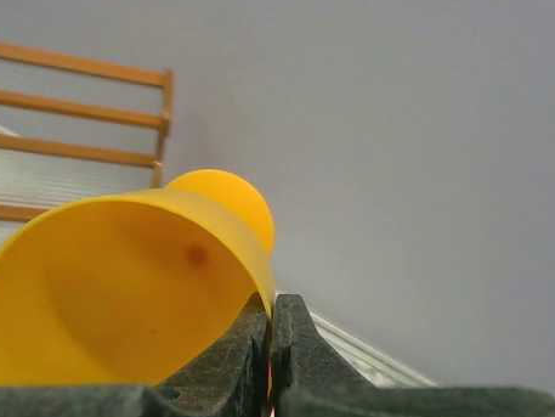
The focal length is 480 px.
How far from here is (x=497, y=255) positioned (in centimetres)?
58.9

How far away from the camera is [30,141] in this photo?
66.0 cm

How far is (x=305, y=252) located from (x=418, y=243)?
0.18 meters

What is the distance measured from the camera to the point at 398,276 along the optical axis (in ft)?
2.23

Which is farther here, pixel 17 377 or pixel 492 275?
pixel 492 275

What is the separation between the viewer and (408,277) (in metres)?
0.67

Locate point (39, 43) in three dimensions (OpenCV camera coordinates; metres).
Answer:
(-0.351, -0.243, 0.735)

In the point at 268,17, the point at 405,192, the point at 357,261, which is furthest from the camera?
the point at 357,261

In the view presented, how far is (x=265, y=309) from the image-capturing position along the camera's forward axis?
125mm

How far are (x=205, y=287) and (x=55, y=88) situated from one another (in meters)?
0.48

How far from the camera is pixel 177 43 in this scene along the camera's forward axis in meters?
0.63

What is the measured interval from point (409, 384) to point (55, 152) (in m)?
0.63

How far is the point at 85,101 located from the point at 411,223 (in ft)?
1.42

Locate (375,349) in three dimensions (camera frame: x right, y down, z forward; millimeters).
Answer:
(164, 234, 776)

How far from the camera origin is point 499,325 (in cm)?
64.8

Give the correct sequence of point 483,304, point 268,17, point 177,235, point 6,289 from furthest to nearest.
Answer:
1. point 483,304
2. point 268,17
3. point 177,235
4. point 6,289

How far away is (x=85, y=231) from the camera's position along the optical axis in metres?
0.15

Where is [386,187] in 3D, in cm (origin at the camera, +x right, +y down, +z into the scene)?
(14.0, -2.6, 60.8)

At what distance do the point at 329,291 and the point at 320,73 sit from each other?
0.35 m

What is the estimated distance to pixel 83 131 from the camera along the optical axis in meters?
0.76

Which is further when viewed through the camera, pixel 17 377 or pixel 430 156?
pixel 430 156

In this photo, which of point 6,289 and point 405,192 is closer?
point 6,289

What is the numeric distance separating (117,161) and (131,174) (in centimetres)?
4.8
